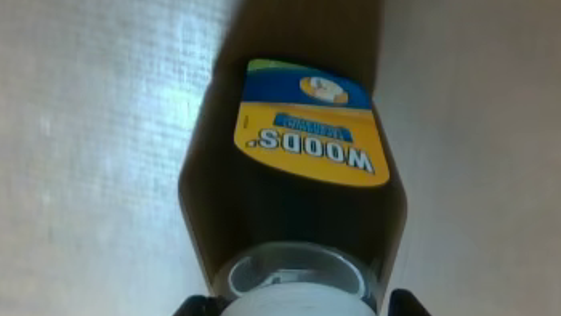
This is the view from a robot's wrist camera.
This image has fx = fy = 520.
[request] Distance of the bottle near (306, 159) relative to the spot at (69, 238)? [inches] Round it. Format: JSON
[reply] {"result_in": 5}
[request] Please report the distance between the lens and the spot at (169, 178). [inches] Round it. Format: JSON
[reply] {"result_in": 7}
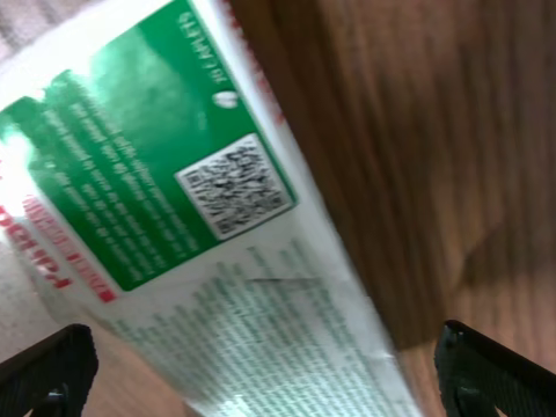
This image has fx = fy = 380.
[request] Distance of the spot at (432, 337) relative to the box near (150, 174)? [inches] Round it. Format: JSON
[reply] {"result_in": 4}
[request] Please report the distance between the lens and the box near (150, 174). [inches] Round it. Format: JSON
[reply] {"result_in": 2}
